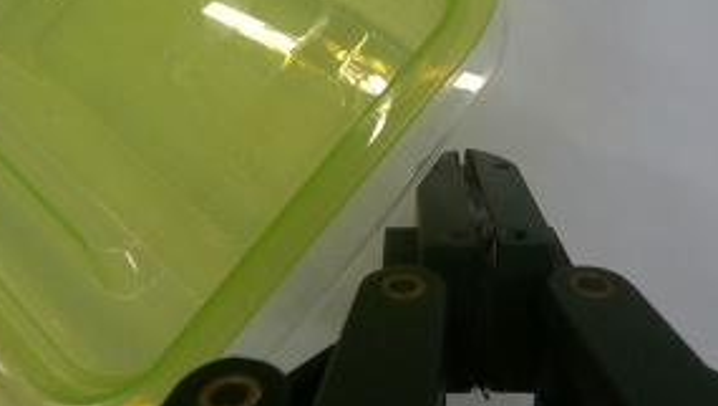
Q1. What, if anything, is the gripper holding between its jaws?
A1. The gripper isn't holding anything; its jaws are closed with nothing visible between them.

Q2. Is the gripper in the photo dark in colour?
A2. Yes, it's black.

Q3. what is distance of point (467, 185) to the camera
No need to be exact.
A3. The depth is 9 cm.

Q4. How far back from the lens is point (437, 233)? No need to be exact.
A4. It's roughly 8 cm from the lens.

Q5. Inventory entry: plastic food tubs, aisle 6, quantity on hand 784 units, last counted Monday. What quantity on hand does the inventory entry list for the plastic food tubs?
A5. The entry lists 784 units on hand.

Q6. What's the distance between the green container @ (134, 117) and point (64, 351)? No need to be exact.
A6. About 6 cm, straight-line.

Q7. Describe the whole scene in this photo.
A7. A black gripper with its jaws together reaches in from the bottom of the view. To its left is a translucent green plastic object with rounded corners and a clear rim, reflecting bright light. Both are seen against a plain, pale grey surface.

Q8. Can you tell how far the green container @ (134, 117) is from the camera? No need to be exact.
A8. Estimated at 16 cm.

